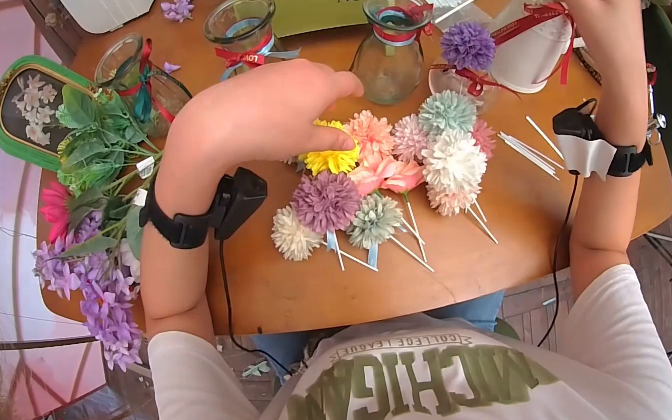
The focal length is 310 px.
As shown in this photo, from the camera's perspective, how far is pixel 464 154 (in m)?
0.263

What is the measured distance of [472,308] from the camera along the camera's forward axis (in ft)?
1.720

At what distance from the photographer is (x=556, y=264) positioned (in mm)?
311

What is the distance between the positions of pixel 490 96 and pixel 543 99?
0.137m

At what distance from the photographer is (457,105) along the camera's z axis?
287mm

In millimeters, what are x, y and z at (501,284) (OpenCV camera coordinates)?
(195, 93, 321)

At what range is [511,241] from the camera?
1.077ft

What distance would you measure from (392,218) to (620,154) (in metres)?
0.227

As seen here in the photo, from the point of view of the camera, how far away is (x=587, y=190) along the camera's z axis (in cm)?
23.8

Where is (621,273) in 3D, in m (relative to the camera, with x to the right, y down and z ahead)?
(0.283, 0.071, 0.201)

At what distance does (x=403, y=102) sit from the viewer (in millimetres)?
367

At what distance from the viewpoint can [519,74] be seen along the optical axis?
13.63 inches

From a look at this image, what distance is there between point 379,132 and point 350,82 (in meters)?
0.105

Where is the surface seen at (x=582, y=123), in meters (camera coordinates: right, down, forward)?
(0.205, -0.073, 0.188)

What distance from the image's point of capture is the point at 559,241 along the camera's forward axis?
30.7cm

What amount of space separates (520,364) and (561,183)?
0.881 ft
